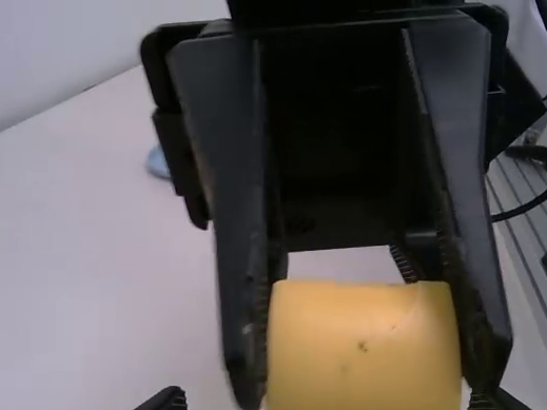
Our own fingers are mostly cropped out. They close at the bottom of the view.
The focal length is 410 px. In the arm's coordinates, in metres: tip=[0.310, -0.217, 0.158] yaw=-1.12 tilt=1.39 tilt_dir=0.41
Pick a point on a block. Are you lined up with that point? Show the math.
Block: at (363, 365)
Spot straight below the gripper: (329, 406)
Gap right in the picture ≈ -0.001 m
Gap up in the picture ≈ -0.014 m (measured parallel to the ground, though from here the point appears above the landing spot)
Picture right, in the arm's axes = (cos(yaw), sin(yaw)) = (cos(-1.12), sin(-1.12)) = (0.436, -0.900)
Picture up, in the arm's axes = (-sin(yaw), cos(yaw)) = (0.900, 0.436)
Move = gap right × picture right + gap up × picture up = -0.001 × (0.436, -0.900) + (-0.014) × (0.900, 0.436) = (-0.013, -0.005) m
Goal = tip + move = (0.310, -0.217) + (-0.013, -0.005) = (0.297, -0.222) m
Distance to move = √((-0.013)² + (-0.005)²) = 0.014 m
Lined up (within 0.02 m)? 0.014 < 0.02, so yes
